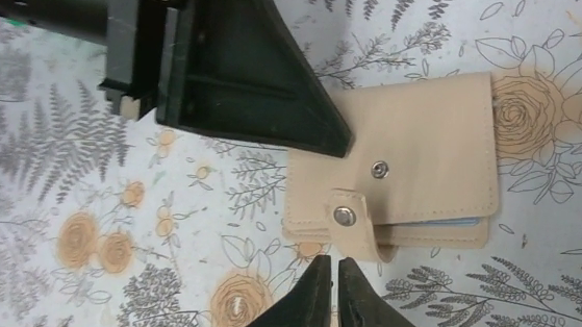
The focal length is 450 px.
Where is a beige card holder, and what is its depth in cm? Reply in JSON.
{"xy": [413, 176], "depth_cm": 21.4}
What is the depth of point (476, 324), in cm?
19.7
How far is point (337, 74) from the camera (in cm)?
25.3
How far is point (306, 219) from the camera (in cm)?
23.8
